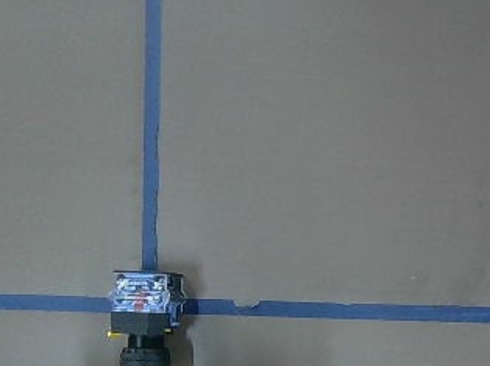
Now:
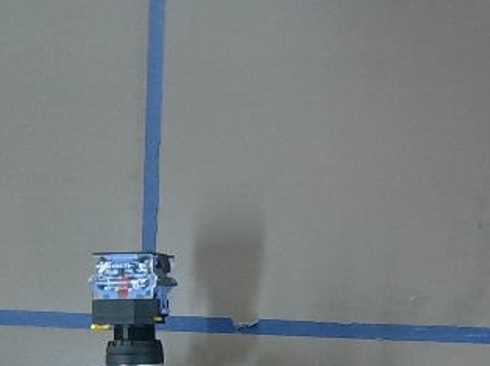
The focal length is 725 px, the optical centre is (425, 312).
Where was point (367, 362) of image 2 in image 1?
[368, 342]
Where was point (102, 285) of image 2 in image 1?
moved
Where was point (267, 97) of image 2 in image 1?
[265, 77]
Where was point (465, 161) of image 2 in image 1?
[465, 140]
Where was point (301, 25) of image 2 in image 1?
[299, 5]
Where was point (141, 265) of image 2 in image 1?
moved
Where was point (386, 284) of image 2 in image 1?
[386, 264]
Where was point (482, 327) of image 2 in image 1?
[484, 307]
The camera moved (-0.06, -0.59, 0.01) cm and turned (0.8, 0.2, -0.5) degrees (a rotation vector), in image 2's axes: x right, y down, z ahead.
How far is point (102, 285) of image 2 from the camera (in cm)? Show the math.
Same point in image 1: it moved, so can't triangulate
Depth by eye ≈ 38.1 cm
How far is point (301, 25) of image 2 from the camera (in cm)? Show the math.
Same point in image 1: (299, 5)
Lens distortion: small
Corrected for the turn = (299, 5) rotated by (-0.8, -0.2, 0.5) degrees = (300, 16)
Parallax in y = 16 − 25 = -9 px, too small to triangulate
Depth by eye ≈ 44.3 cm
